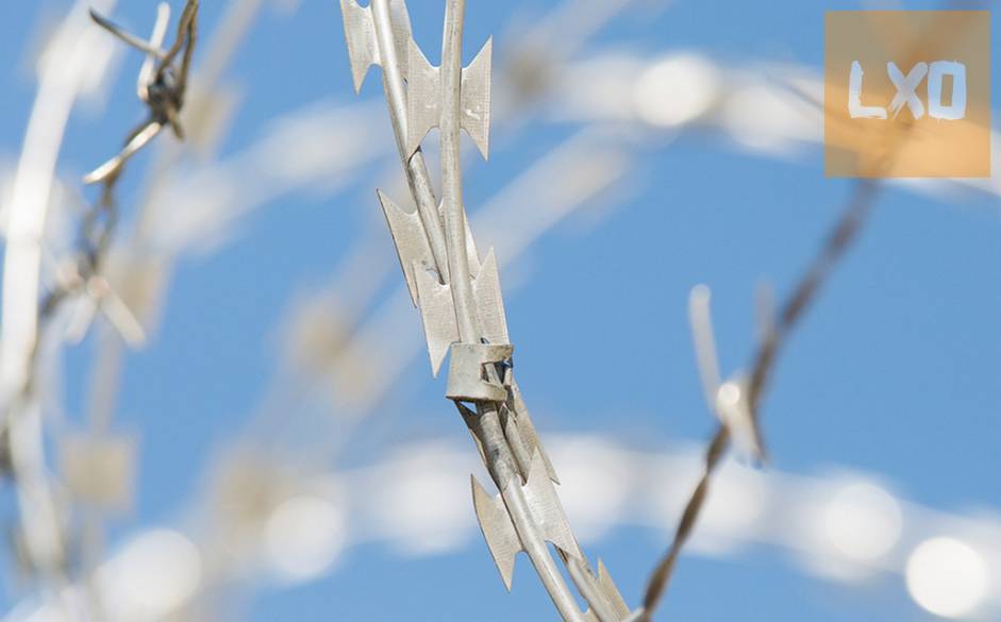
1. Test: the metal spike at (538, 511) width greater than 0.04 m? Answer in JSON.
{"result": false}
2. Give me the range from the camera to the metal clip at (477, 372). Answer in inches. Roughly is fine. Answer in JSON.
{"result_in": 17}
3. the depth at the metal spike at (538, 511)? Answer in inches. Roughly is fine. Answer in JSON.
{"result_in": 17}
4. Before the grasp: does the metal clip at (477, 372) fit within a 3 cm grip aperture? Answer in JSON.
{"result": true}
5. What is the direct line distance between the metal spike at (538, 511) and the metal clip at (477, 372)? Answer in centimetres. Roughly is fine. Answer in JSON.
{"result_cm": 3}
